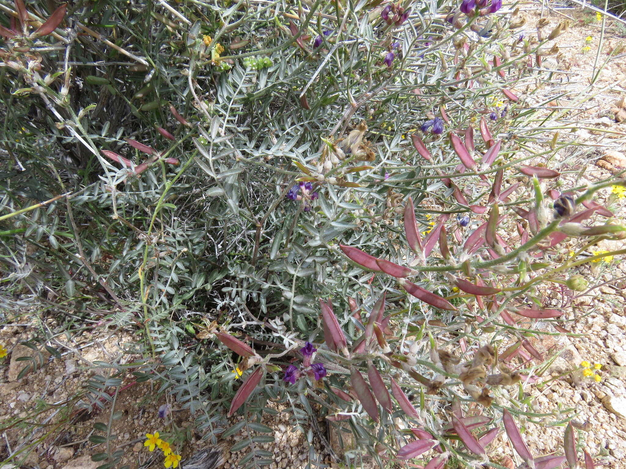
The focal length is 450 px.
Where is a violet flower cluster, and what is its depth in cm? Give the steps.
Pixel: (305, 366)
Edge pixels: (285, 381), (317, 350)
Size in pixels = √((317 - 285)² + (381 - 350)²) = 45 px
Actual size ≈ 2.4 cm
Distance = focal length · actual size / size in pixels = 450 · 2.4 / 45 = 24.0 cm
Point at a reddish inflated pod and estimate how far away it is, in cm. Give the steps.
Pixel: (246, 389)
Edge pixels: (228, 415), (262, 367)
Size in pixels = √((262 - 228)² + (415 - 367)²) = 59 px
Actual size ≈ 2.8 cm
Distance = focal length · actual size / size in pixels = 450 · 2.8 / 59 = 21.4 cm
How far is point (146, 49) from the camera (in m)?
0.284
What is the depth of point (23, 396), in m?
0.330
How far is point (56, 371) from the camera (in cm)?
34.4
